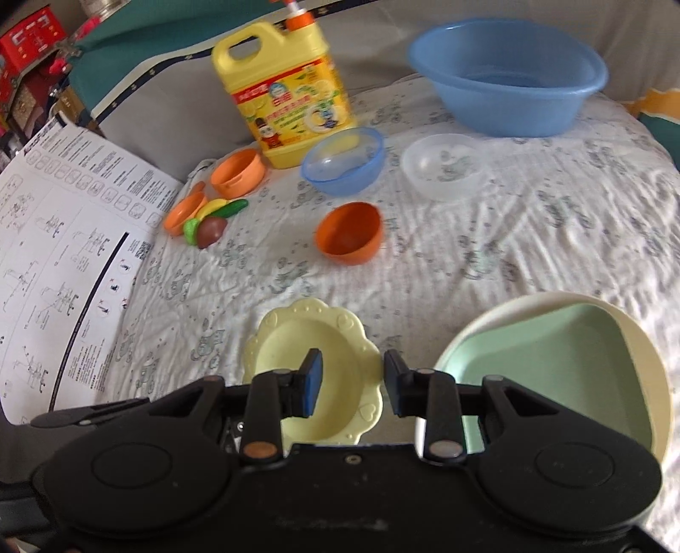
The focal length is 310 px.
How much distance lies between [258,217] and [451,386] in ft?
1.253

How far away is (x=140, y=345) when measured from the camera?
36.0 centimetres

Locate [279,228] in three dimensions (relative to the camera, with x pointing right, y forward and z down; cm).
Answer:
(-9.0, 38.0, -6.4)

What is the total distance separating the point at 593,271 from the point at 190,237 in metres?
0.495

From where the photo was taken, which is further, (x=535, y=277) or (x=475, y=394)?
(x=535, y=277)

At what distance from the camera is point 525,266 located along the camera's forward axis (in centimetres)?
24.3

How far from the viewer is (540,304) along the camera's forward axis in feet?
0.658

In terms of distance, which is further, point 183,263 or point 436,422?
point 183,263

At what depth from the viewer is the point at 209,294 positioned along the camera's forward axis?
0.360 metres

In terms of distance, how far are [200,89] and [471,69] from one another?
1.656ft

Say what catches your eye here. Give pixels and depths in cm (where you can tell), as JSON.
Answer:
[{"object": "yellow detergent jug", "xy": [289, 98], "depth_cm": 36.3}, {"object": "clear plastic bowl", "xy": [442, 170]}, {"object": "orange plastic bowl", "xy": [349, 234], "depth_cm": 31.7}, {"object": "large blue basin", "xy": [510, 81]}, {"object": "small translucent blue bowl", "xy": [344, 162], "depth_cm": 41.3}]

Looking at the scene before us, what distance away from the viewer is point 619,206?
0.233 meters

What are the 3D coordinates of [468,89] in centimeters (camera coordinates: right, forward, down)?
(12.3, 27.3, -20.1)

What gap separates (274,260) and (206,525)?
32.8 cm

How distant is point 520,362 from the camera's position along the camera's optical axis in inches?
7.78

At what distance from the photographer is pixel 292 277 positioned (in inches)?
12.82

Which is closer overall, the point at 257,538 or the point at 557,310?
the point at 257,538

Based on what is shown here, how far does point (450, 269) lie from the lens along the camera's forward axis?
0.269m
